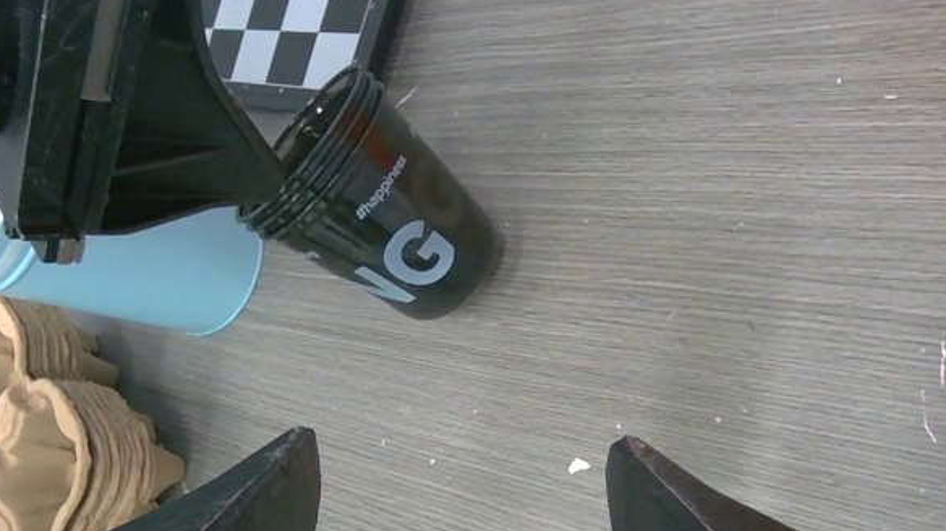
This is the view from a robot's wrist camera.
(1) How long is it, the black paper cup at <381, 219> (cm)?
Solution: 11.2cm
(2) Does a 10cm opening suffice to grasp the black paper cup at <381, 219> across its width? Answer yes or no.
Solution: Yes
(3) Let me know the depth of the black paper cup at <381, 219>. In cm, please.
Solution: 30.0cm
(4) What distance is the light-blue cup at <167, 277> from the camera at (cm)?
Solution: 41.5cm
